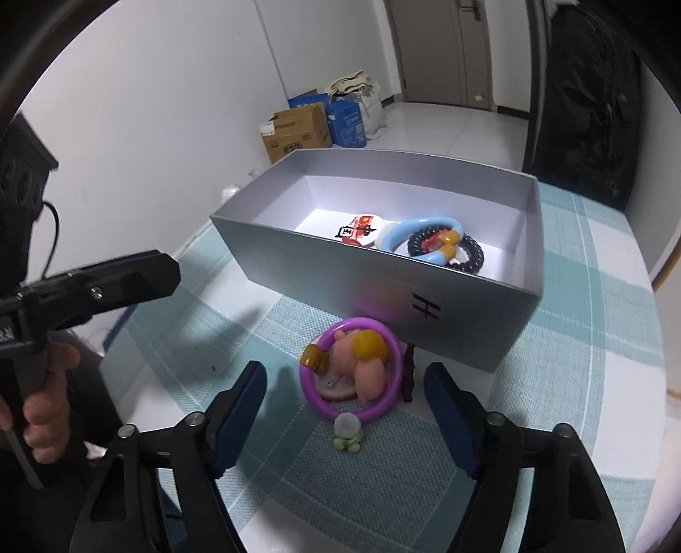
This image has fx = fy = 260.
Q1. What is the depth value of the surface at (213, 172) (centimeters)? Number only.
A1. 90.2

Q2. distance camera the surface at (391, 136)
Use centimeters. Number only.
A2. 135.6

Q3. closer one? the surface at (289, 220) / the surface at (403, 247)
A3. surface at (403, 247)

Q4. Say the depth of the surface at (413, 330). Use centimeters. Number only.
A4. 12.2

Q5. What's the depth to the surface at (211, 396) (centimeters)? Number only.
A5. 13.7

